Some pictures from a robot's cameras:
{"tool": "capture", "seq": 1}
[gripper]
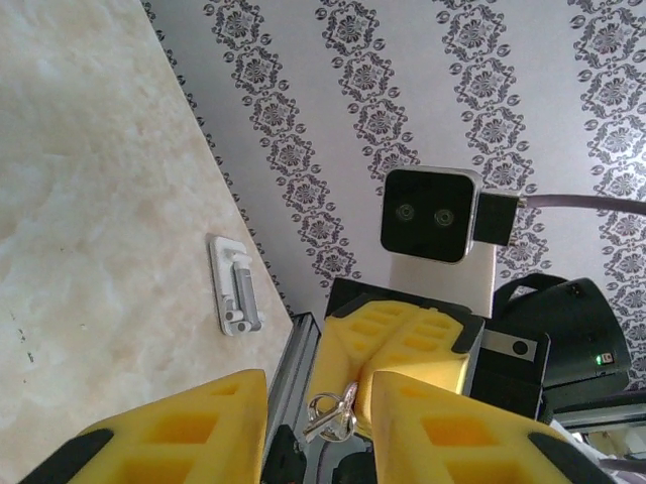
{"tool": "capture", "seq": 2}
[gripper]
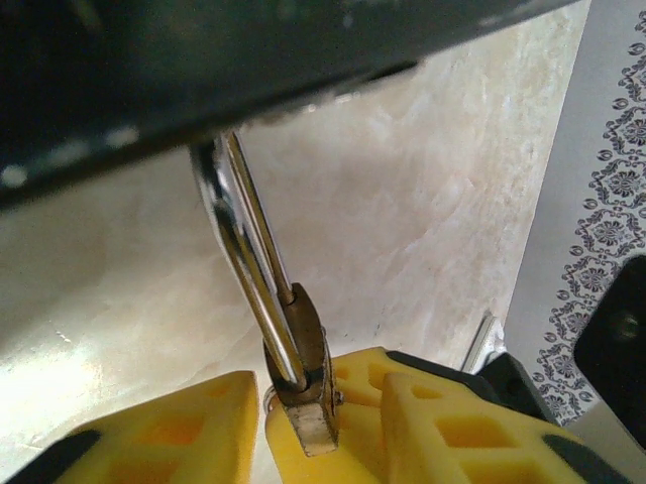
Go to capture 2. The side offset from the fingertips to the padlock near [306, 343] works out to 0.3 centimeters to the left.
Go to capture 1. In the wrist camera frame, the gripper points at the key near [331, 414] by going down.
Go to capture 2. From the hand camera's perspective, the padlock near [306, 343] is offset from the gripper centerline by 1.7 centimeters up.
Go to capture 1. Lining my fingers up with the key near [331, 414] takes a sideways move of 0.4 centimeters to the right.
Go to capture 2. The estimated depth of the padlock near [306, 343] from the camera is 8.4 centimeters.
